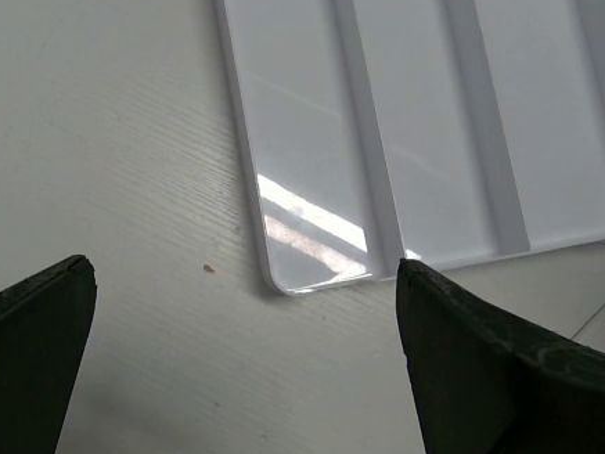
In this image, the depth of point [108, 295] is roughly 31.2 cm.
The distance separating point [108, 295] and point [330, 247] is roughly 13.7 cm.
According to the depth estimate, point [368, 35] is 36.2 cm from the camera.
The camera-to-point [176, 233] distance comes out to 32.4 cm.
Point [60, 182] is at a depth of 31.2 cm.
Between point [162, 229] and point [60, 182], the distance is 6.7 cm.
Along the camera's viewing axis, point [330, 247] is 34.3 cm out.
